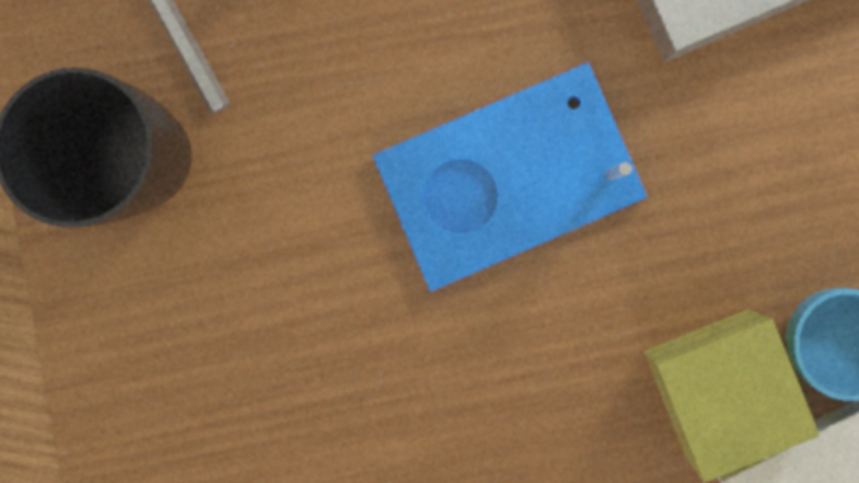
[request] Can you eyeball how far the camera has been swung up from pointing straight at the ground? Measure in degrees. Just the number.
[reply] 4
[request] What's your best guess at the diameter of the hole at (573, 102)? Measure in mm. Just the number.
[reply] 5
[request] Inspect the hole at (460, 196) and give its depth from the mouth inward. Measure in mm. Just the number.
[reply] 5
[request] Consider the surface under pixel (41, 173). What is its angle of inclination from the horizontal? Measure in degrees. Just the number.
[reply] 86
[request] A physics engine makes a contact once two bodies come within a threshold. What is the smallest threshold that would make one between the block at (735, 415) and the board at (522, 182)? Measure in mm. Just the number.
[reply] 56
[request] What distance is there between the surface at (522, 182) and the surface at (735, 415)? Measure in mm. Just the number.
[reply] 120
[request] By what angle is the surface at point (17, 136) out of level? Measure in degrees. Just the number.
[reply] 88
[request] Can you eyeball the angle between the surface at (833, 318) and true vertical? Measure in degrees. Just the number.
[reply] 90
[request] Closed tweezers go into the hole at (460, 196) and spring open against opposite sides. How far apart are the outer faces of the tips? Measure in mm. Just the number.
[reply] 29
